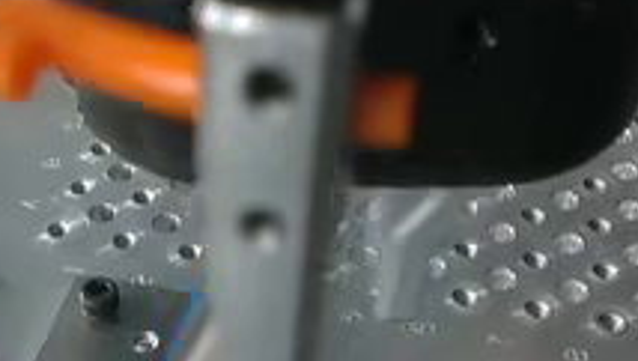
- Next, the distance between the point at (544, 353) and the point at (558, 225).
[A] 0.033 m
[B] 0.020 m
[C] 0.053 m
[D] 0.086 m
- [C]
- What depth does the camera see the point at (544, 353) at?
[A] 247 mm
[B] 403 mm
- [A]
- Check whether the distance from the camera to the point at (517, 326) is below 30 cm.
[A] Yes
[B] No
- [A]
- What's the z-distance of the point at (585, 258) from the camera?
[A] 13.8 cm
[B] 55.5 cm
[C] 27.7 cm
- [C]
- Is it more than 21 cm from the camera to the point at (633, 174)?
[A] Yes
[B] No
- [A]
